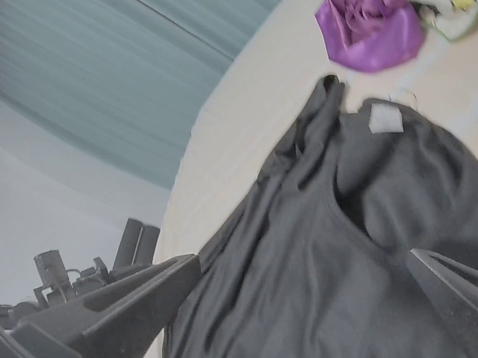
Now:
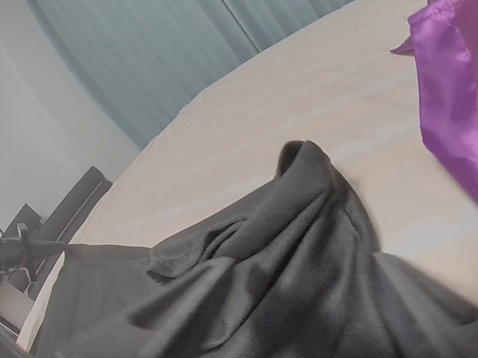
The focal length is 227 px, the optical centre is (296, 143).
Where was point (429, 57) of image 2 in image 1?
[324, 29]
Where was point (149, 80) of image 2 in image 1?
[148, 122]
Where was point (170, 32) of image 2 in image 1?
[151, 74]
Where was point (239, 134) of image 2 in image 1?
[258, 105]
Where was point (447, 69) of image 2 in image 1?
[329, 31]
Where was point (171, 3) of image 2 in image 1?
[141, 49]
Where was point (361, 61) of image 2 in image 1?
[308, 37]
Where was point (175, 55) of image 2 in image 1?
[163, 91]
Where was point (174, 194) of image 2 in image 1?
[235, 153]
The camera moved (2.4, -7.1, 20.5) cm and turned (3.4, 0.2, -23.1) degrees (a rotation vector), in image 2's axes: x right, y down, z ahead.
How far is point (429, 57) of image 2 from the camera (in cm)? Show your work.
Match in image 1: (324, 29)
Lens distortion: too large to triangulate
Depth by eye: about 10.9 cm
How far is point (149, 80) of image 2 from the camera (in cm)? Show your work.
Match in image 1: (148, 122)
Lens distortion: too large to triangulate
Depth by eye: about 158.0 cm
